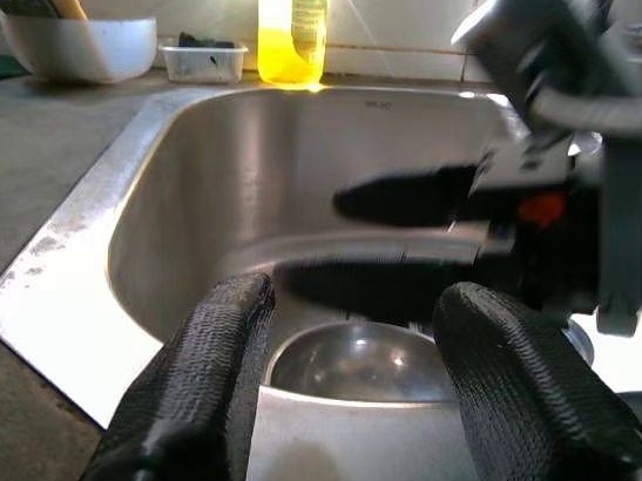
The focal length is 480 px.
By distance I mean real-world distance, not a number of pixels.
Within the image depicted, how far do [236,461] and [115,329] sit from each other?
0.078m

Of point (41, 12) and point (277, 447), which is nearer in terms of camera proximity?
point (277, 447)

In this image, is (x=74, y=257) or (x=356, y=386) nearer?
(x=74, y=257)

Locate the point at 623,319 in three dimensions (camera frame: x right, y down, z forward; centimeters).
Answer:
(8.2, 2.2, 12.8)

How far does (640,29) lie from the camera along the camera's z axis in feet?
1.630

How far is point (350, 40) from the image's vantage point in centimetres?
55.5

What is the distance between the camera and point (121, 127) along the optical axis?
328 mm

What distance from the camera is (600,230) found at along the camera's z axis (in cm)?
12.7

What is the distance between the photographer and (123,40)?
42.9 cm

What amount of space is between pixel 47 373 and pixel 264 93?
1.349 feet

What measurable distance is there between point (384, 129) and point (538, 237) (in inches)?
16.22

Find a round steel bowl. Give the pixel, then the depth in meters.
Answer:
(359, 364), 0.362 meters

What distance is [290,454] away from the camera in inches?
3.91

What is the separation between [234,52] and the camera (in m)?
0.470

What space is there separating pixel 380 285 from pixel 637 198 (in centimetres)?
7.3

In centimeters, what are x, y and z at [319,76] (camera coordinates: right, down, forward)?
(-0.1, -17.7, 52.0)

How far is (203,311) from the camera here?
81mm

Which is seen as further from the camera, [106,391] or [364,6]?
[364,6]
